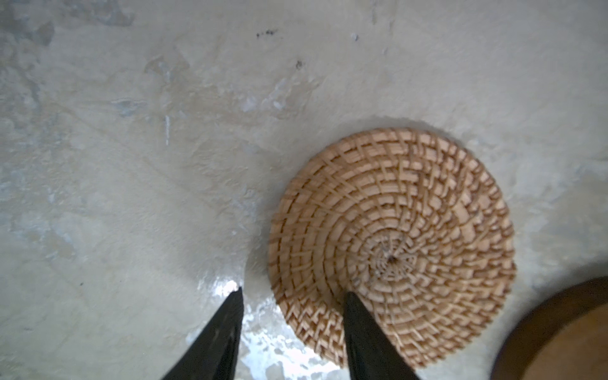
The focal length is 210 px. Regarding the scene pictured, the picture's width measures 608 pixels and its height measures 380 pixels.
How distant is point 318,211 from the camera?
9.2 centimetres

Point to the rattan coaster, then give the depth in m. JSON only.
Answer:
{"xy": [391, 243], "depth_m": 0.093}

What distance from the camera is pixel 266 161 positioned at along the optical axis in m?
0.095

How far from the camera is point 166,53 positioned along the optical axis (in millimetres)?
92

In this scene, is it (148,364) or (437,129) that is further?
(148,364)

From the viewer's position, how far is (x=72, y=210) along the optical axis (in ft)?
0.336

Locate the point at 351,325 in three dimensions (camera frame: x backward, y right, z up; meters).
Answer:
(-0.081, 0.023, -0.051)

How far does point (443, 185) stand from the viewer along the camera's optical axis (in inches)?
3.47

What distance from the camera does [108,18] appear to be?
0.091m

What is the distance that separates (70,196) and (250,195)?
8.7 cm

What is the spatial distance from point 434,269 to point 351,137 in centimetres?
6.6

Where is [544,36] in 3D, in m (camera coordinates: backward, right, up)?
(-0.084, 0.100, 0.054)

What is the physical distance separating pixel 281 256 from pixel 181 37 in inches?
3.88

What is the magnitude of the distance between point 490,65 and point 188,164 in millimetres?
134

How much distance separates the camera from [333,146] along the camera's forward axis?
3.56 inches

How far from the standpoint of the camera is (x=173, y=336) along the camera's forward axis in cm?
10.9

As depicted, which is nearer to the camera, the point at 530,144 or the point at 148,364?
the point at 530,144
